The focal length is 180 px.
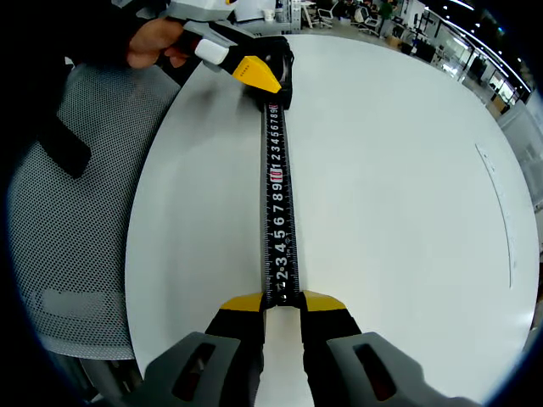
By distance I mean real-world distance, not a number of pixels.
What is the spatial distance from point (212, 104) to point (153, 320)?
274mm

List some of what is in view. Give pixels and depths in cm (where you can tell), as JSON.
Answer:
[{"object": "grey mesh chair", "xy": [77, 195]}, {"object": "numbered blade", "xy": [279, 204], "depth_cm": 13.8}]

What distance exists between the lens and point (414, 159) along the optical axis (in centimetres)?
16.4

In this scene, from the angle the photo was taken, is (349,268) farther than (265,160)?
No

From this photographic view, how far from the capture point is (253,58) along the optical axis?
5.12 inches

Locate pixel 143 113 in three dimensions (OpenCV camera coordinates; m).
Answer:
(-0.217, -0.154, 0.200)

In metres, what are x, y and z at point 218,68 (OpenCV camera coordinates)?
(-0.063, -0.149, 0.141)

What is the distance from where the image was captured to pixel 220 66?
0.135 metres

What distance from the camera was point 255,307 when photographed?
0.083 meters

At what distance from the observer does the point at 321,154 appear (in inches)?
6.66

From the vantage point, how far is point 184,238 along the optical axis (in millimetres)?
146

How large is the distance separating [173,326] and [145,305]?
0.127 ft

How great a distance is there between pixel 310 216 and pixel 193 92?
0.909 ft

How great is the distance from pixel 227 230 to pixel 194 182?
63mm

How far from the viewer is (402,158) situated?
0.541 ft

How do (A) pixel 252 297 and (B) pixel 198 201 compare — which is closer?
(A) pixel 252 297

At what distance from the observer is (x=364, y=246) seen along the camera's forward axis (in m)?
0.136

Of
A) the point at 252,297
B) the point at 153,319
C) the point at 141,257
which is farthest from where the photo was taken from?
the point at 141,257
